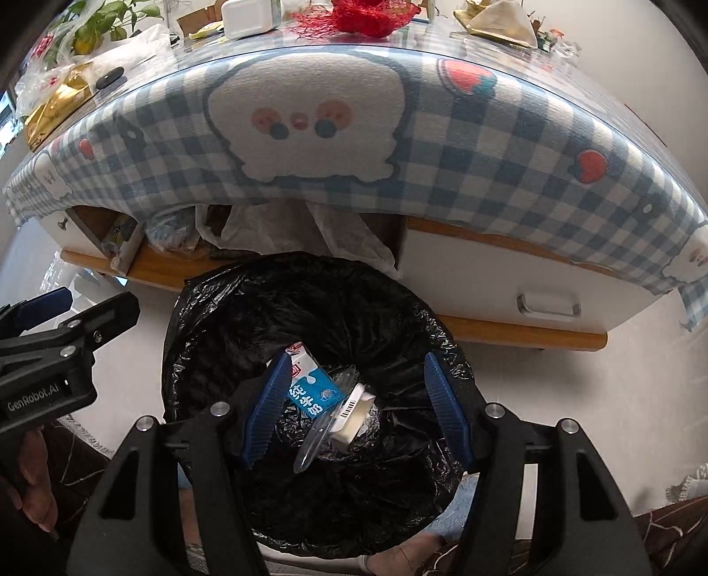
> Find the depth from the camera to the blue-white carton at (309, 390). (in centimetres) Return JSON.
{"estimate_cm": 37}
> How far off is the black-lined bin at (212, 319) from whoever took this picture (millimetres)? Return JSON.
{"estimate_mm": 237}
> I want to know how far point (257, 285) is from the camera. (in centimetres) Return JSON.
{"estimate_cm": 26}
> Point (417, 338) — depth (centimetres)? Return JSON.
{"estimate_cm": 26}
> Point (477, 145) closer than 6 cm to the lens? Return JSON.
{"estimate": false}
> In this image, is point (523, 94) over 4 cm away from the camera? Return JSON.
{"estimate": true}
